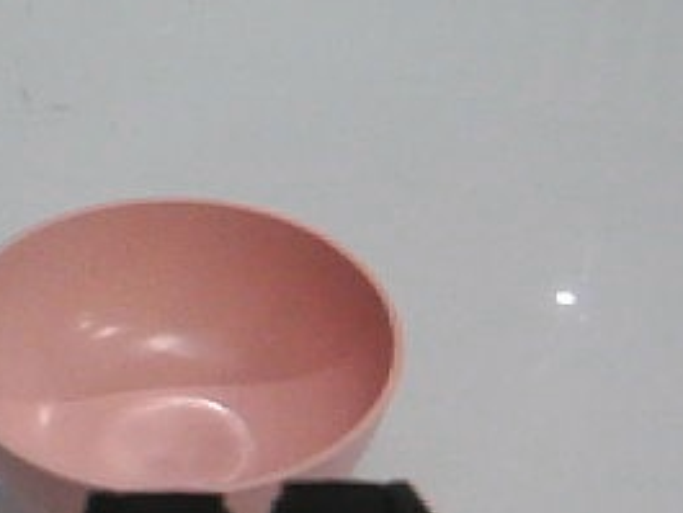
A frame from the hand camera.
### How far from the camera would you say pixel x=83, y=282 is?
about 16.3 in

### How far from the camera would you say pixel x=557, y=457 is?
about 16.7 in

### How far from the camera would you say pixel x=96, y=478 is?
about 14.9 in

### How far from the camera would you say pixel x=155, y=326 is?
about 16.6 in

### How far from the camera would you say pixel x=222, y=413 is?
about 16.0 in

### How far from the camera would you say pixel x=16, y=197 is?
about 20.2 in

